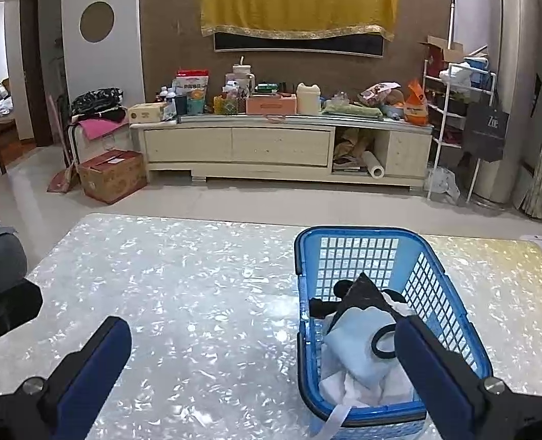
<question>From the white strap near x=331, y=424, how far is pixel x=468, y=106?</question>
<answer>1.769 metres</answer>
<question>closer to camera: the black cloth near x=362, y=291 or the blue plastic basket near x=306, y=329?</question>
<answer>the blue plastic basket</answer>
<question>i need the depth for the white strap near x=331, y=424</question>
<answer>0.189 metres</answer>
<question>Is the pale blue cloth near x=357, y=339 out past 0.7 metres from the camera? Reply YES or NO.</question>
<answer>NO</answer>
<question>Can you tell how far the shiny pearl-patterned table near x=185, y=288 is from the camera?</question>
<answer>0.502 metres</answer>
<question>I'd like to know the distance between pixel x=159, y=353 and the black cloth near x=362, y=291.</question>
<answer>0.283 metres</answer>
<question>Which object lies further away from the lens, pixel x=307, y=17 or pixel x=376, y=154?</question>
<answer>pixel x=376, y=154</answer>
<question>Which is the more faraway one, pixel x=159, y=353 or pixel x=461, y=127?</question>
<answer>pixel x=461, y=127</answer>
